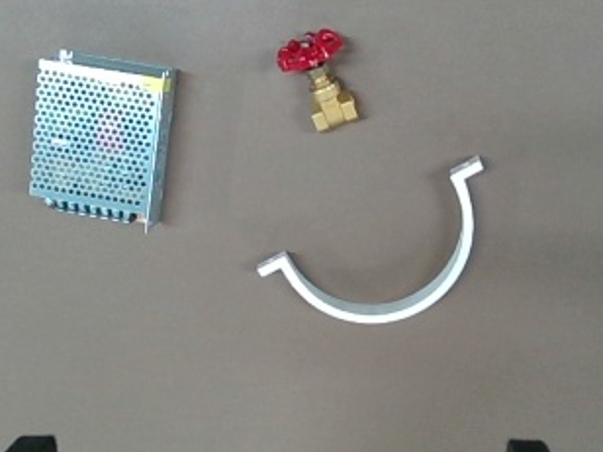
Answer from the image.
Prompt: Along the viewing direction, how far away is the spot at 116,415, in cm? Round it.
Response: 70

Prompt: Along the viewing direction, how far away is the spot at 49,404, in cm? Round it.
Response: 70

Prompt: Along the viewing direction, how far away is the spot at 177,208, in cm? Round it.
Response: 64

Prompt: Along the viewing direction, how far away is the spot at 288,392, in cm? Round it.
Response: 67

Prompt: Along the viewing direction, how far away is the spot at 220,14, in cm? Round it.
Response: 60

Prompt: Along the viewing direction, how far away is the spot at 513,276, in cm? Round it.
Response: 62

